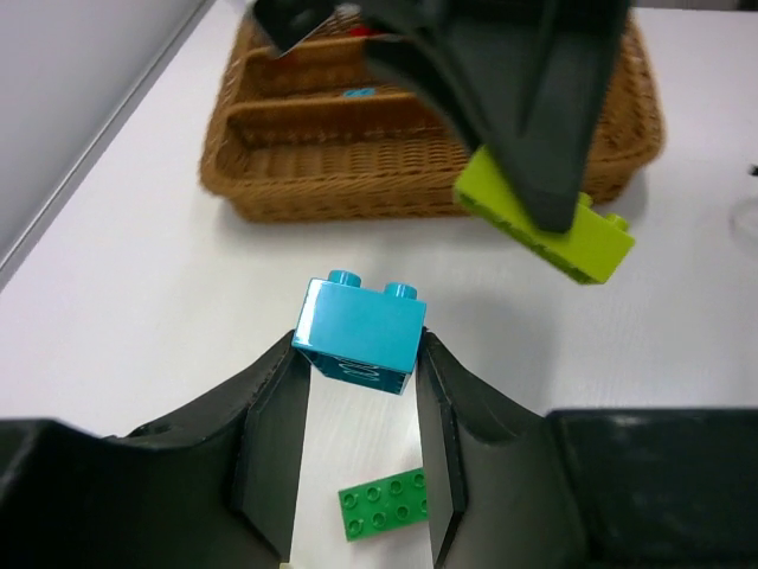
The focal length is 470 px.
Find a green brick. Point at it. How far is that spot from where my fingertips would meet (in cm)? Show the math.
Where the fingertips would meet: at (362, 343), depth ≈ 14.9 cm
Green brick: at (385, 504), depth ≈ 29.9 cm
Forward = object depth - fingertip depth = 29.9 - 14.9 = 15.0 cm
Right of the fingertips ≈ 0.8 cm
Down from the fingertips ≈ 12.3 cm
Total distance = √(forward² + right² + down²) = √(15.0² + 0.8² + 12.3²) = 19.4 cm
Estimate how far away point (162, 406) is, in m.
0.38
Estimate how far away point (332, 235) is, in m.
0.44
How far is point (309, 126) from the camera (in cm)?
46.2
